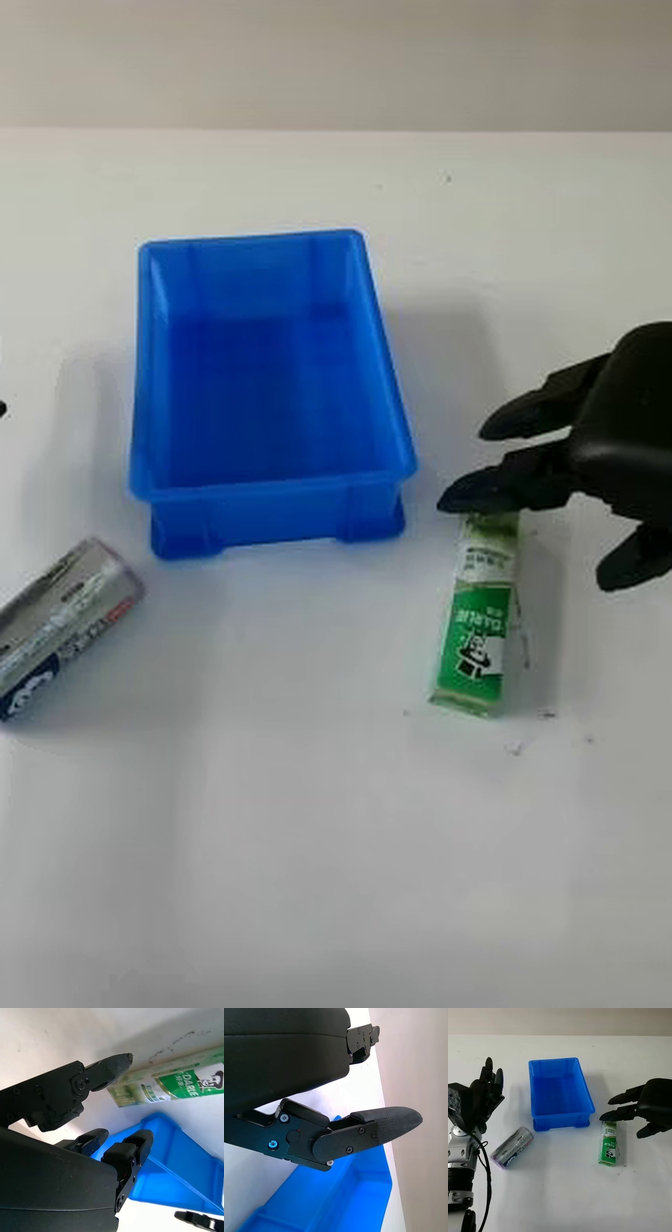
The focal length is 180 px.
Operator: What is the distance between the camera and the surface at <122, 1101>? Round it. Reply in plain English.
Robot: From the viewpoint of this photo, the surface at <122, 1101> is 0.22 m away.
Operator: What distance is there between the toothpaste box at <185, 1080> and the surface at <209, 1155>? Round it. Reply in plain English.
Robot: distance from the toothpaste box at <185, 1080> to the surface at <209, 1155> is roughly 0.18 m
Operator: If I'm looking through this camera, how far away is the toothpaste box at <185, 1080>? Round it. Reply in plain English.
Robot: The distance between the camera and the toothpaste box at <185, 1080> comes out to 0.17 m.
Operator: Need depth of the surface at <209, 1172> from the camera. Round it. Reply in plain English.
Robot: The camera sees the surface at <209, 1172> at a depth of 0.28 m.
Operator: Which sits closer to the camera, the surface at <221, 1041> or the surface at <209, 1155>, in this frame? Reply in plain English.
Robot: Comparing the surface at <221, 1041> with the surface at <209, 1155>, the nearer to the camera is the surface at <221, 1041>.
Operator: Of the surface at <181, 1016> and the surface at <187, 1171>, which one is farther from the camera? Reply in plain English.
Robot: Seen from the camera, of the surface at <187, 1171> and the surface at <181, 1016> the further one is the surface at <187, 1171>.
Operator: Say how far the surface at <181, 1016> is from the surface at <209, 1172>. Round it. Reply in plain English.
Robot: From the surface at <181, 1016> to the surface at <209, 1172> it is 0.22 m.
